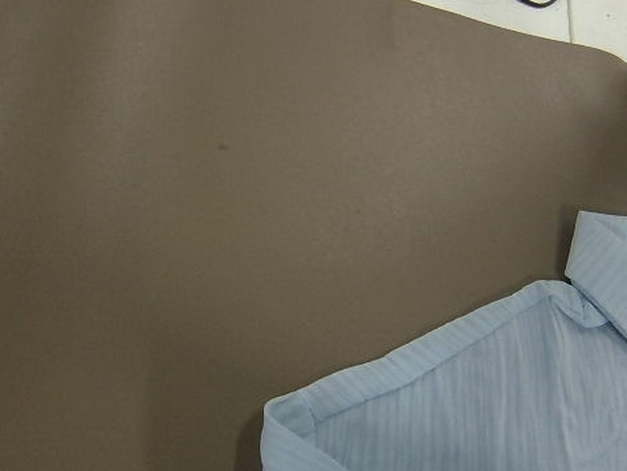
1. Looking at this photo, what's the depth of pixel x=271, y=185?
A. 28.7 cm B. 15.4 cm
A
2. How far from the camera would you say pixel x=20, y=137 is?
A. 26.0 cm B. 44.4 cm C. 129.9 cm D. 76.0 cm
A
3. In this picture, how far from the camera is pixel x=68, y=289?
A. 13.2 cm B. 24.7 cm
B
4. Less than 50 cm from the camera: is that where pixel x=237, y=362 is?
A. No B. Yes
B
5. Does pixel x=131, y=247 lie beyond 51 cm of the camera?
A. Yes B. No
B
